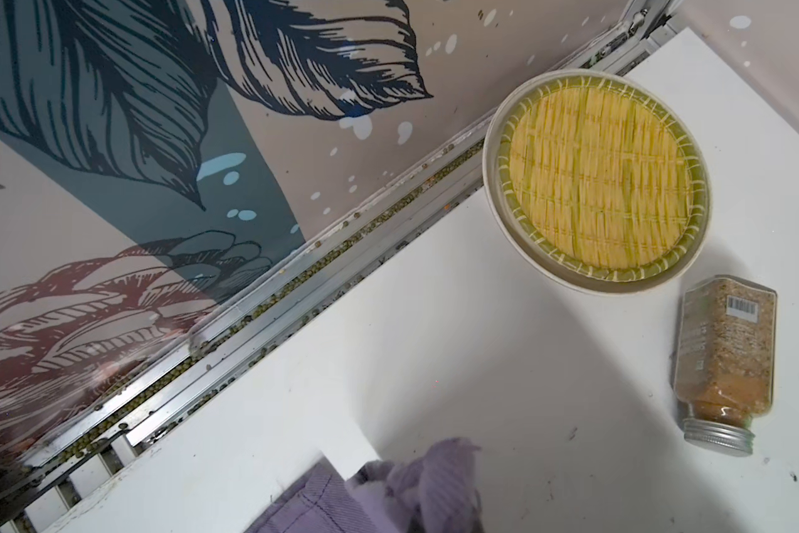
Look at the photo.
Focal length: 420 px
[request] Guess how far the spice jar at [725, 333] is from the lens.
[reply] About 11.7 inches.
